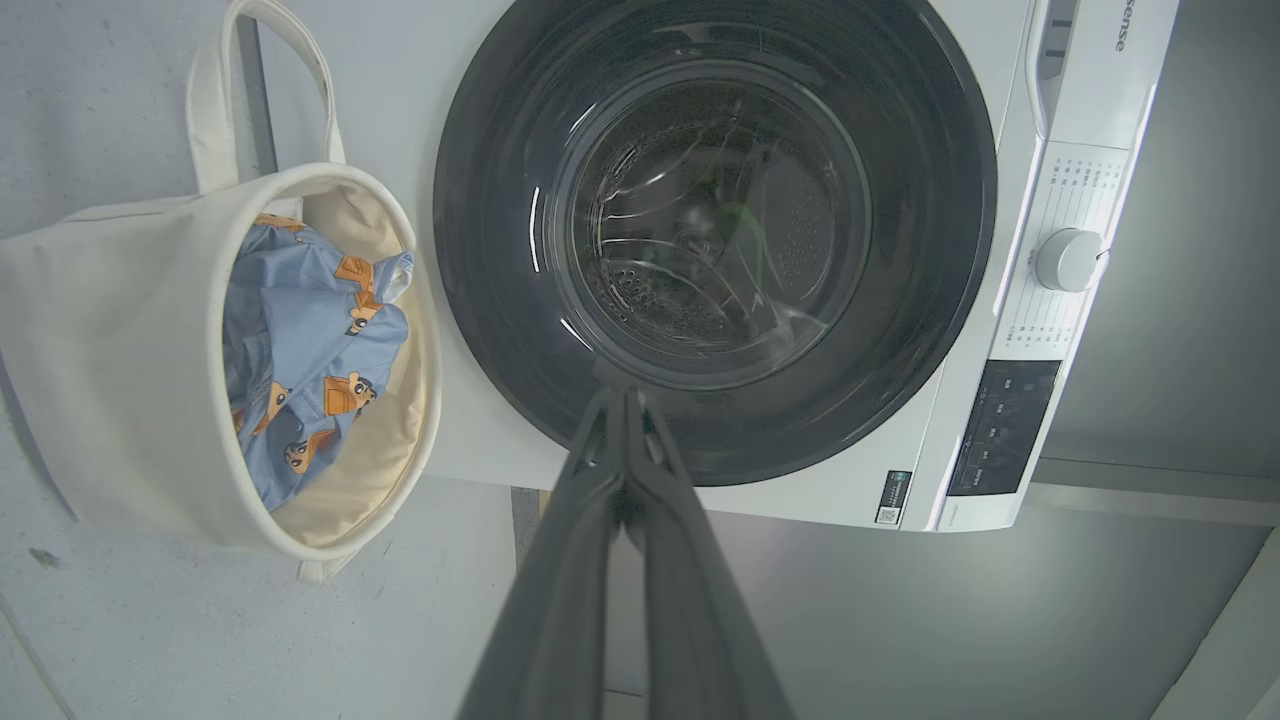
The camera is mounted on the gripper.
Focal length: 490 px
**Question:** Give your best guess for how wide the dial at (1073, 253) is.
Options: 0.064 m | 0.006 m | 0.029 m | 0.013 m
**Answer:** 0.064 m

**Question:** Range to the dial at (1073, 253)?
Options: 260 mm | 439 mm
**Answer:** 439 mm

